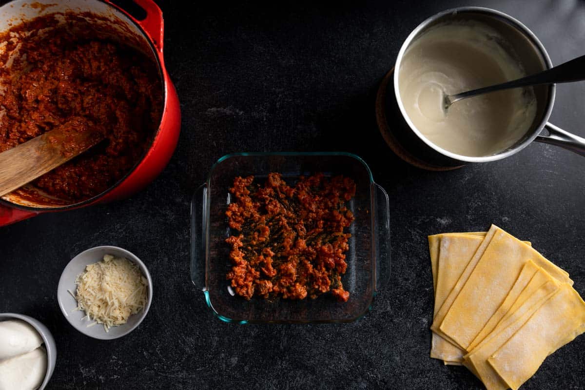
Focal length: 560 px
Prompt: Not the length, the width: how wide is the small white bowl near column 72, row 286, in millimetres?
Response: 120 millimetres

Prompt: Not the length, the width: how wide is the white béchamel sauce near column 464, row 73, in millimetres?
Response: 169 millimetres

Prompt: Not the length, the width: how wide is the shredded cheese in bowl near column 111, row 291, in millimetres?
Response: 94 millimetres

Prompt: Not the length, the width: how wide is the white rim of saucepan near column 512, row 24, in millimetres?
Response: 176 millimetres

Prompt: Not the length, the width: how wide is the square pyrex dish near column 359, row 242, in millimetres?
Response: 260 millimetres

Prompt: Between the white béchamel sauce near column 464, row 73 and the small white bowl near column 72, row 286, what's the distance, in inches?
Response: 21.9 inches

